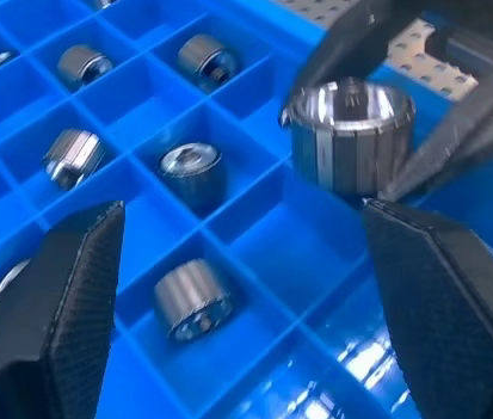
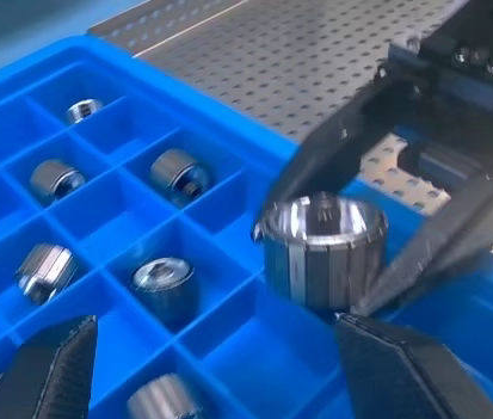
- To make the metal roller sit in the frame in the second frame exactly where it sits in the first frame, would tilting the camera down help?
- Yes.
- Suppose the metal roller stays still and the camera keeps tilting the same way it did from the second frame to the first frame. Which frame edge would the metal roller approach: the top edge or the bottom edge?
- The top edge.
